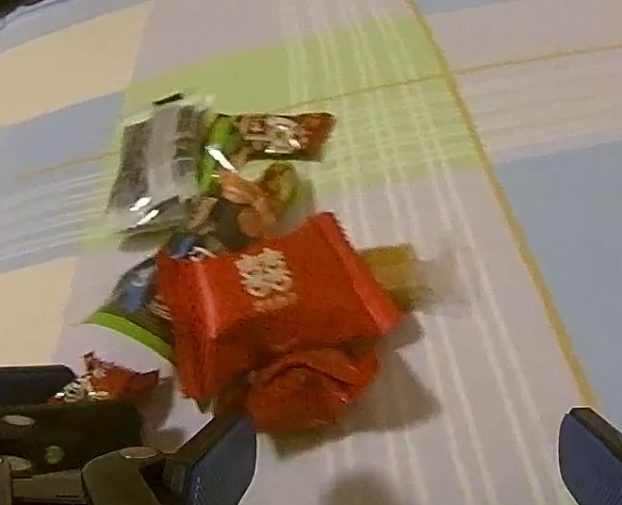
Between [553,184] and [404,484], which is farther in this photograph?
[553,184]

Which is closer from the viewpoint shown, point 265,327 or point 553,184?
point 265,327

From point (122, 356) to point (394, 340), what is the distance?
9.8 centimetres

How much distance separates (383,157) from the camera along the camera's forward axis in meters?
0.290

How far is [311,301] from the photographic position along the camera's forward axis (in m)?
0.204

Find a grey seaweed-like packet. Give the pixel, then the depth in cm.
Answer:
(154, 164), 29.1 cm

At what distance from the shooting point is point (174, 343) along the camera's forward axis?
0.671 ft

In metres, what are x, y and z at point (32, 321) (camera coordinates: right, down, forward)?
(-0.114, 0.028, 0.273)

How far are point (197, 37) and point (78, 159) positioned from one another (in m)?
0.126

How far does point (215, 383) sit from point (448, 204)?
0.114 m

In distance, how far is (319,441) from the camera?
0.655 ft

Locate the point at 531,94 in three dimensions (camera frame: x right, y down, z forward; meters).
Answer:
(0.098, -0.071, 0.299)

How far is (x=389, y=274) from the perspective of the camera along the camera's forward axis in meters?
0.228

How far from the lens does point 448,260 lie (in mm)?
239

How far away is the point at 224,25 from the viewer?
437 millimetres

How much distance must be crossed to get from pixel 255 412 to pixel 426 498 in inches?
2.08

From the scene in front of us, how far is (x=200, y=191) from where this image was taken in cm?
27.3

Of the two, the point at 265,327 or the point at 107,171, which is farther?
the point at 107,171
